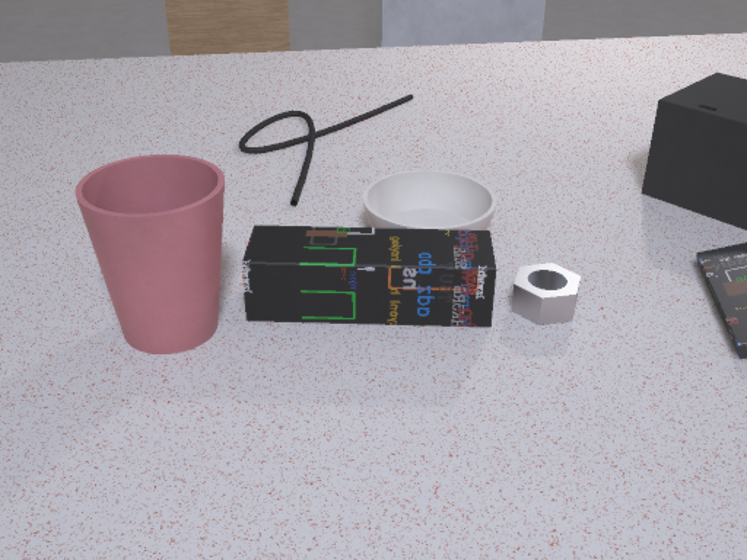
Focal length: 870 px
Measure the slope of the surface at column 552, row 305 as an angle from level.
89°

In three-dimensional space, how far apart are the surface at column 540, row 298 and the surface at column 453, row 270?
49 millimeters

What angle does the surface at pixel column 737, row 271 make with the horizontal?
18°

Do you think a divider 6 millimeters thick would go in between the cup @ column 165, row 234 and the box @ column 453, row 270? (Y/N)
Y

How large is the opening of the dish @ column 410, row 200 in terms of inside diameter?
74 millimeters

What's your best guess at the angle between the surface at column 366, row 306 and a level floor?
90°

